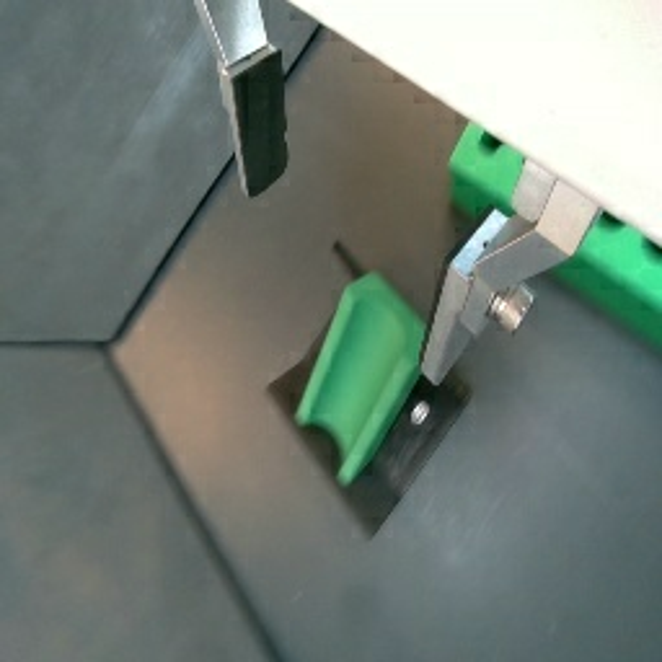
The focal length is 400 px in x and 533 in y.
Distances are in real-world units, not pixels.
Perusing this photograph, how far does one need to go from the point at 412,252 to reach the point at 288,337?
0.12 metres

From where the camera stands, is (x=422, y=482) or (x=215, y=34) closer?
(x=215, y=34)

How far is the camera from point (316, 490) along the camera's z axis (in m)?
0.34

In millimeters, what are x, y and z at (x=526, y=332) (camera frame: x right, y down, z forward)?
(156, 1, 310)

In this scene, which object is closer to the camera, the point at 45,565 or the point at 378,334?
the point at 378,334

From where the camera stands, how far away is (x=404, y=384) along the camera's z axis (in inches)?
9.80

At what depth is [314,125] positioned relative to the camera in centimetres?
39.2

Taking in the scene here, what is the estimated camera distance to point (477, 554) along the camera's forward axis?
0.984ft

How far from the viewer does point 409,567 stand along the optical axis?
0.31 metres

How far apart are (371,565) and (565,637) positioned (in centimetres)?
13.8

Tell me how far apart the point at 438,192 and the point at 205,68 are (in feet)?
0.78

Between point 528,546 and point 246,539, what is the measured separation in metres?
0.23

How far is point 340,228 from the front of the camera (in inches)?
14.54

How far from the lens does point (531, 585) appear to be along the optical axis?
0.29 m

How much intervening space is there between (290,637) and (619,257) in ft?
1.06

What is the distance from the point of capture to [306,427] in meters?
0.32

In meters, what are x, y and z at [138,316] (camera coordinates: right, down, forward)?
(-0.197, -0.011, 0.427)

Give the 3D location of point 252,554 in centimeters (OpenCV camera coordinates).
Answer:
(-6.3, 14.8, 35.4)

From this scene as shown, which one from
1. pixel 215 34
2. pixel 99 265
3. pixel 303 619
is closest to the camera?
pixel 215 34

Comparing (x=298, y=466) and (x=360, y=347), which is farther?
(x=298, y=466)

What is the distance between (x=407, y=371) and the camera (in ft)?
0.80

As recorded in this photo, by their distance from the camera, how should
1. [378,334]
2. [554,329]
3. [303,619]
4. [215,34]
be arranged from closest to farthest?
[215,34] → [378,334] → [554,329] → [303,619]

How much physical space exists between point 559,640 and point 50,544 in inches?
15.42
